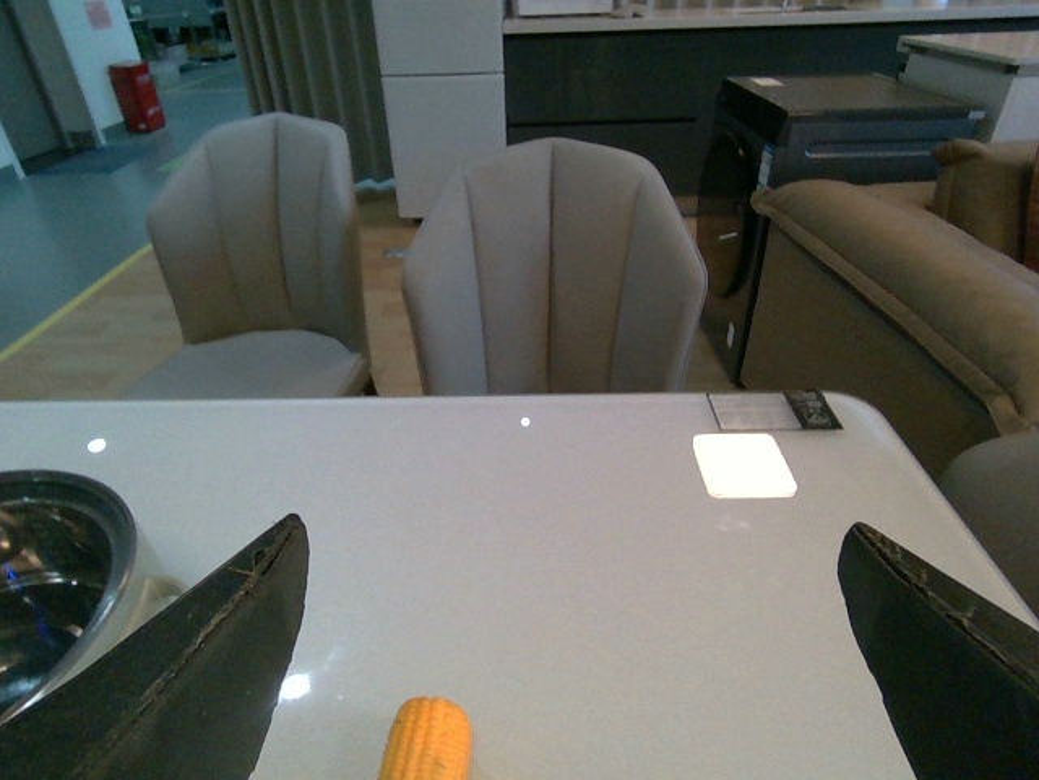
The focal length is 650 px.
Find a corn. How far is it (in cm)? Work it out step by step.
Pixel: (426, 740)
Opposite edges: (387, 738), (473, 738)
Span in pixels = 473 − 387 = 86 px
Actual span ≈ 5.1 cm
Depth = focal length × actual span ÷ span in pixels = 650 × 5.1 ÷ 86 = 38.5 cm
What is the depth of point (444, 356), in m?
1.05
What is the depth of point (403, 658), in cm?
48.5
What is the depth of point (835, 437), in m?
0.72
